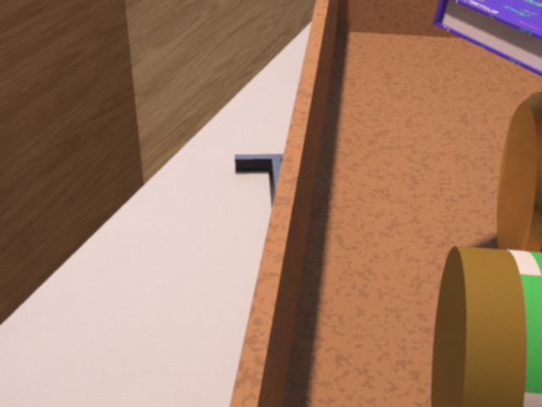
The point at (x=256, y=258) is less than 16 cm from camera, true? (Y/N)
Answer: N.
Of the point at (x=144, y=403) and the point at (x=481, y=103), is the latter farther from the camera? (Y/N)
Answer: Y.
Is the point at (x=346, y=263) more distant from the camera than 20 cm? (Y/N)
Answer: Y.
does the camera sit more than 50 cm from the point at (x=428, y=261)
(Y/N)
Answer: N.
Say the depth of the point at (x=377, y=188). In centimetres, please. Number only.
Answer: 36.1
